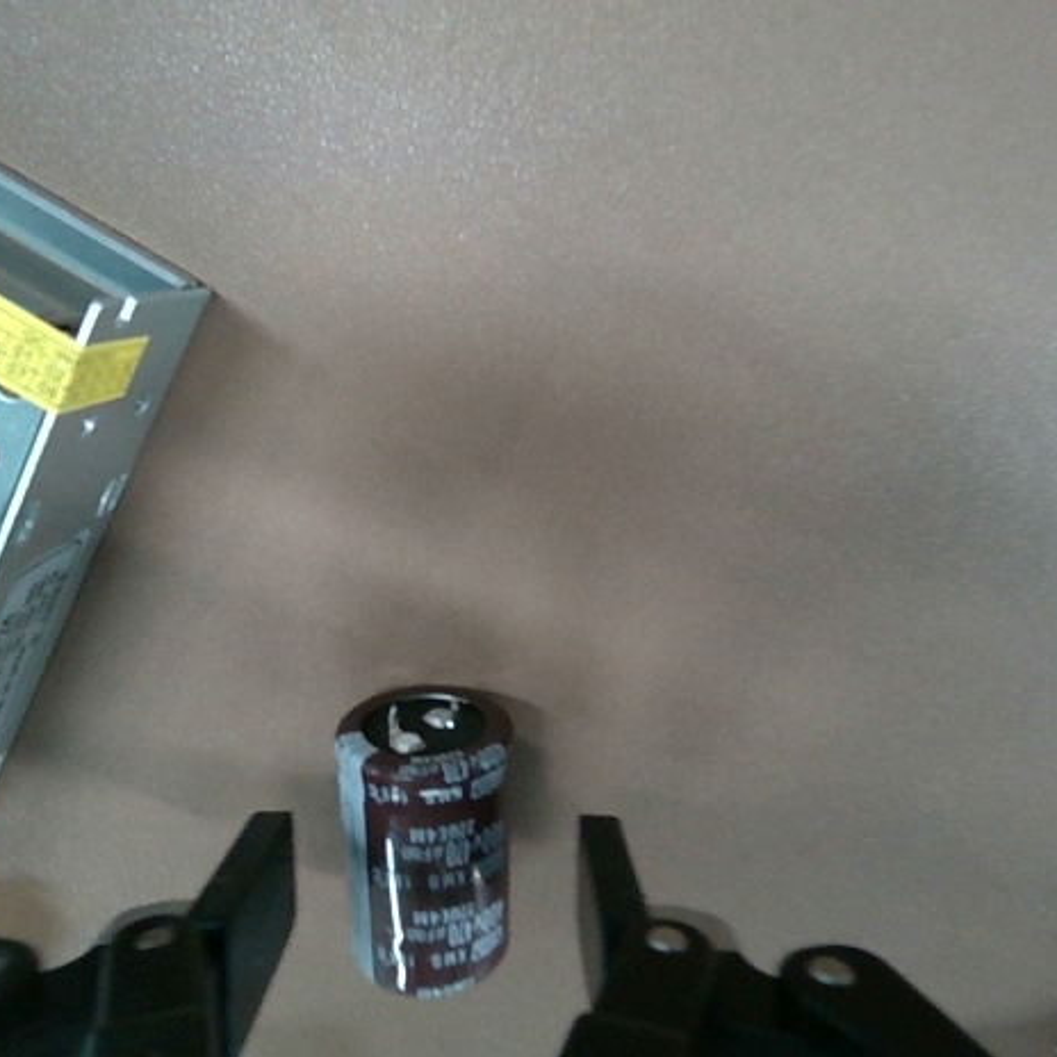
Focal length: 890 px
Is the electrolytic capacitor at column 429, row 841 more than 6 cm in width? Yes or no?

no

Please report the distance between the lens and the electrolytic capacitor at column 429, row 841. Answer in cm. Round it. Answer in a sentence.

Measured from the camera, the electrolytic capacitor at column 429, row 841 is 14 cm away.

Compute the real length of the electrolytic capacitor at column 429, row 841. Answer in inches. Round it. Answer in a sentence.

In real life, the electrolytic capacitor at column 429, row 841 is about 2 in long.

